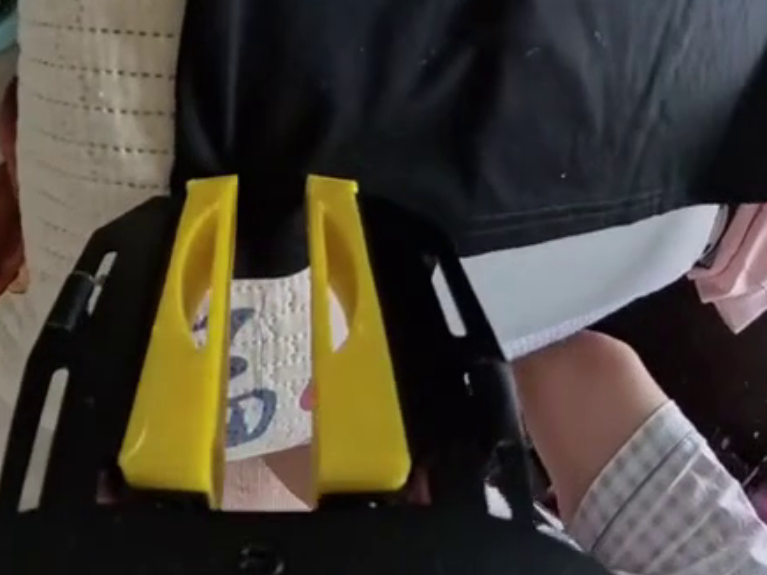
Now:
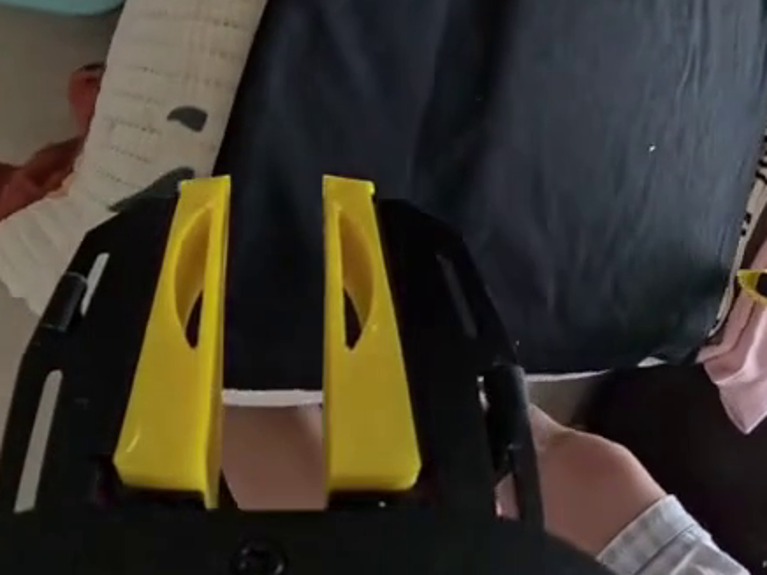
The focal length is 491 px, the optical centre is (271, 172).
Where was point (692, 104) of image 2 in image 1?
[705, 73]
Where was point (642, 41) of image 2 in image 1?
[658, 31]
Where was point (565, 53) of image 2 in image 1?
[564, 91]
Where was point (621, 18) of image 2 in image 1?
[636, 15]
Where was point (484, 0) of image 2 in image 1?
[463, 65]
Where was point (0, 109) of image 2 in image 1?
out of view
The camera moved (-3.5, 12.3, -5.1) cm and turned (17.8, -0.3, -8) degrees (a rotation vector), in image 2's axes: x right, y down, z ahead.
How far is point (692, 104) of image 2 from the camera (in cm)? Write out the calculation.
Same point in image 1: (705, 73)
Lens distortion: too large to triangulate
Depth by eye ≈ 34.0 cm
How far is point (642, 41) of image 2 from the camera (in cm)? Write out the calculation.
Same point in image 1: (658, 31)
Lens distortion: too large to triangulate
Depth by eye ≈ 30.0 cm
